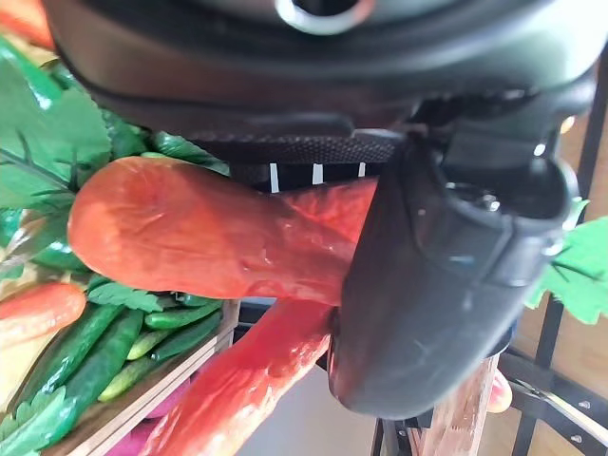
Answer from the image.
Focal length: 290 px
How far from the camera would you say the surface at <291, 138> is?
~68 millimetres.
How far from the camera would you say the surface at <8, 330> is?
~223 millimetres.
How far from the camera would you say the surface at <204, 84> is?
~47 millimetres.
How far from the camera would you say the surface at <255, 81> is?
~46 millimetres.
How far from the camera would you say the surface at <377, 81> is?
~45 millimetres.
How far from the camera would you say the surface at <455, 23> is?
~39 millimetres.
